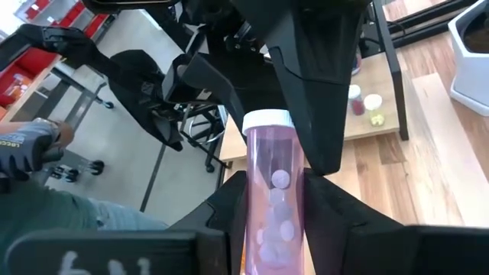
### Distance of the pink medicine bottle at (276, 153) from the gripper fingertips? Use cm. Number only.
1.7

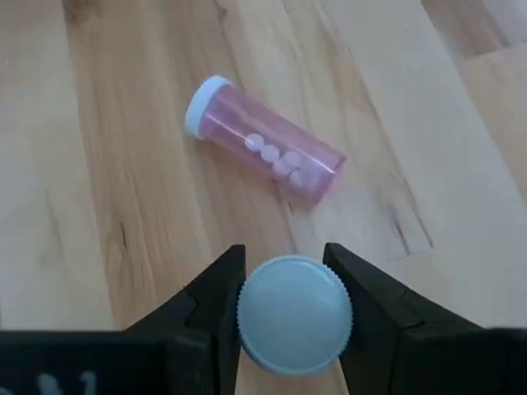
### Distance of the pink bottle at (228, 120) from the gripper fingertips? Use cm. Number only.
6.2

